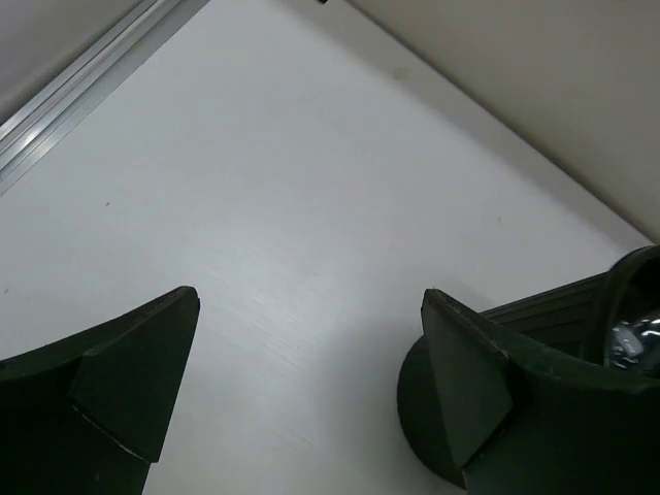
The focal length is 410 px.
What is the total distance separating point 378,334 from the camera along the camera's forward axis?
0.476 meters

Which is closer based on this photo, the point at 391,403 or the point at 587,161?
the point at 391,403

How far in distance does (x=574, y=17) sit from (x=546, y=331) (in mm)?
438

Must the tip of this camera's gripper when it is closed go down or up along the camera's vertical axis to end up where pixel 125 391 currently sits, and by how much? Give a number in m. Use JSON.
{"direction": "down", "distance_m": 0.017}

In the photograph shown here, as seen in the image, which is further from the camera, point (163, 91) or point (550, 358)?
point (163, 91)

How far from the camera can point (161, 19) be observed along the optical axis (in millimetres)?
505

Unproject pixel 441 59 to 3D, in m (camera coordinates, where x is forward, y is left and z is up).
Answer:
(0.623, -0.186, 0.298)

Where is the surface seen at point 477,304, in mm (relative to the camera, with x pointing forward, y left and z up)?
(537, -207, -71)

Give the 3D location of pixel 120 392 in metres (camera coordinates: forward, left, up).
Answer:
(0.095, 0.048, -0.033)

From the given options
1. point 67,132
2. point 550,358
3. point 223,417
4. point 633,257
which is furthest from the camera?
point 67,132

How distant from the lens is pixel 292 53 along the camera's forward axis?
1.793ft

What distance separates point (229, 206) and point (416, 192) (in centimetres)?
25.4

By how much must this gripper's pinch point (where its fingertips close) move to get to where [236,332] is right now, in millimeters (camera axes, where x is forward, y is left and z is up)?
(273, 84, -68)

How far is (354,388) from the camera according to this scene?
1.469ft

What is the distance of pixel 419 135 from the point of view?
0.582 m

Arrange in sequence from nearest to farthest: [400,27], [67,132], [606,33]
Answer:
1. [67,132]
2. [606,33]
3. [400,27]

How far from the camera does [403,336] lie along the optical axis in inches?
19.14

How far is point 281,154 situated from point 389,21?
0.980ft

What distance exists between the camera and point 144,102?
0.458m

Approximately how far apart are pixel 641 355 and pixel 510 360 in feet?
1.267

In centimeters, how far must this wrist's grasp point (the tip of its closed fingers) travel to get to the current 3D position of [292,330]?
30.3

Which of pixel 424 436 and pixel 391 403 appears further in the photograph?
pixel 391 403

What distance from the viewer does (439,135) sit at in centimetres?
59.6

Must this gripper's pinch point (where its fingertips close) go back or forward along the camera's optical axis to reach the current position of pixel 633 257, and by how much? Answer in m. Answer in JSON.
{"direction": "forward", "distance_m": 0.116}

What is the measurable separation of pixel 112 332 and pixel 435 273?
18.64 inches

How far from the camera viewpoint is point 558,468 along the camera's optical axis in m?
0.066

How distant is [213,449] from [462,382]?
348mm
